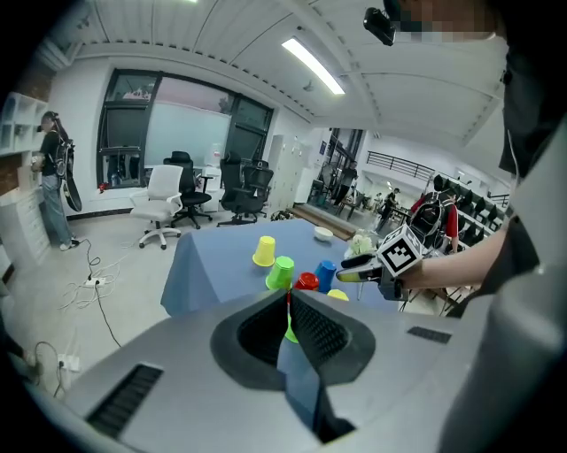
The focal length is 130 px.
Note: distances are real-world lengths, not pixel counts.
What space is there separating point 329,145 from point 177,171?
15.628ft

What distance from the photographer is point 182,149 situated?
202.0cm

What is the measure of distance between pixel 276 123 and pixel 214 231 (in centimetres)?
342.5

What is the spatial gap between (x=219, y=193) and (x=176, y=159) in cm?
95.7

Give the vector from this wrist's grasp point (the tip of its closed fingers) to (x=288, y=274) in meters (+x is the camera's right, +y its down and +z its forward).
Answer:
(-0.004, 0.070, 0.213)

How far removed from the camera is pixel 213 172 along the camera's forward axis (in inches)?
85.17

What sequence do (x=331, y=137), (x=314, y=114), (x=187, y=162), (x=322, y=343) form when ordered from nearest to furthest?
(x=322, y=343), (x=187, y=162), (x=314, y=114), (x=331, y=137)

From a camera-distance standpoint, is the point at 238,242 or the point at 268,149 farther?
the point at 268,149

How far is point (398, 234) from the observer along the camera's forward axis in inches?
8.52

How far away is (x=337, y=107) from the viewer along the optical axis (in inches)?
95.53

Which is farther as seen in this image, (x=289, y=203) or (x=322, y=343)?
(x=289, y=203)

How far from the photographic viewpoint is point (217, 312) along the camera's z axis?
6.7cm

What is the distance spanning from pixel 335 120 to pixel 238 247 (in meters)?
4.11

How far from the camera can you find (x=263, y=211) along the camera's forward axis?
3000 millimetres

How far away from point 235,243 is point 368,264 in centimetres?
43.4

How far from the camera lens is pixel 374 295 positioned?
1.247 feet

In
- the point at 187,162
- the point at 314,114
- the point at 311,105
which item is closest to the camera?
the point at 187,162

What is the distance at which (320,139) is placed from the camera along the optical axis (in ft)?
12.87

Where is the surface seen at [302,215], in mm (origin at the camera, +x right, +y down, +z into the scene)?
(403, -258, 3396)

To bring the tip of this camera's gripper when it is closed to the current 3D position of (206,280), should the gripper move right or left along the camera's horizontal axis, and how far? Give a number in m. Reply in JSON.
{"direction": "left", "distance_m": 0.217}

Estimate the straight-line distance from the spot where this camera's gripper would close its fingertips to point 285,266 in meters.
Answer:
0.21

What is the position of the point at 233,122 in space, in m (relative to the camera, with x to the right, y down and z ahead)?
(-1.190, -2.305, 2.434)

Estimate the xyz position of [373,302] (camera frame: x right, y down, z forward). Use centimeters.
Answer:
(28.0, 24.9, 35.4)

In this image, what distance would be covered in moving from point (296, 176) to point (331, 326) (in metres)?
3.62

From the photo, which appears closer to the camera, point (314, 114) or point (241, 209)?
point (241, 209)

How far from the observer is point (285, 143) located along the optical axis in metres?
2.76

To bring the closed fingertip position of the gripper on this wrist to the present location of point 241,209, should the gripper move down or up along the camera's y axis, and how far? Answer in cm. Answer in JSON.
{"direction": "up", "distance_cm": 27.6}
